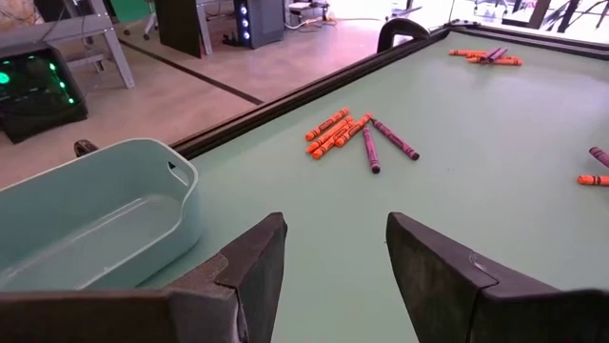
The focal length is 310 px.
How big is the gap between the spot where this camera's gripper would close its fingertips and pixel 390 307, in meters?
0.133

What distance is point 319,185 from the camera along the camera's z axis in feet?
1.008

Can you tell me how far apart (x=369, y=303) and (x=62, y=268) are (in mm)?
237

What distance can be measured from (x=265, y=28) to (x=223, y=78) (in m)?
0.808

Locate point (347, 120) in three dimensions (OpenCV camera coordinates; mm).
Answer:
(51, -68, 387)

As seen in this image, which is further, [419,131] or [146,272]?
[419,131]

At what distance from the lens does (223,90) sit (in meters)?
2.061

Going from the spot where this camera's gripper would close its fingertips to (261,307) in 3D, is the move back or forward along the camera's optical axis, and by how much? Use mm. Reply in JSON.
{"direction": "back", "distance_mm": 34}

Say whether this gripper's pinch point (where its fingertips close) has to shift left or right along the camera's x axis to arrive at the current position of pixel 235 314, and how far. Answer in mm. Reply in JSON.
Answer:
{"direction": "left", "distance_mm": 24}

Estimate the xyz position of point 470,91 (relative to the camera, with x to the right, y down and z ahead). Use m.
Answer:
(0.246, -0.124, 0.460)

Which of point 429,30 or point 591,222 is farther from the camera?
point 429,30

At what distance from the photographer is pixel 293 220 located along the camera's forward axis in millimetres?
273

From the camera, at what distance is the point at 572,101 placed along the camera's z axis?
425 mm

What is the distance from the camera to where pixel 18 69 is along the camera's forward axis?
166.4 cm

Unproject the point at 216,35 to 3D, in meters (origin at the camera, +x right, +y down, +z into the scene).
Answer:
(-0.870, -1.331, 2.940)

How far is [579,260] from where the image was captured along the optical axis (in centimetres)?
23.4

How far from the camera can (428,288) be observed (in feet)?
0.252

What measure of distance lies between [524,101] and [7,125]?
2.352 metres

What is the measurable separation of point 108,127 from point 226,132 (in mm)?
1760

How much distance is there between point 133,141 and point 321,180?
0.568ft

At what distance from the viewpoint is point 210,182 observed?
1.022ft

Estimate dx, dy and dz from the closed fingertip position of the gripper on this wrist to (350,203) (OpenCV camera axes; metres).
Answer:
(0.030, 0.008, 0.177)

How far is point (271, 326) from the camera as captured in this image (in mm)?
87

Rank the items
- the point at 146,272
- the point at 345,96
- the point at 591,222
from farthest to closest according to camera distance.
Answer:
1. the point at 345,96
2. the point at 591,222
3. the point at 146,272

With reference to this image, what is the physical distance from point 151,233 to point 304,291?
142mm

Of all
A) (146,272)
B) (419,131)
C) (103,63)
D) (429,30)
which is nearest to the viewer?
(146,272)

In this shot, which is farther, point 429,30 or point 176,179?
point 429,30
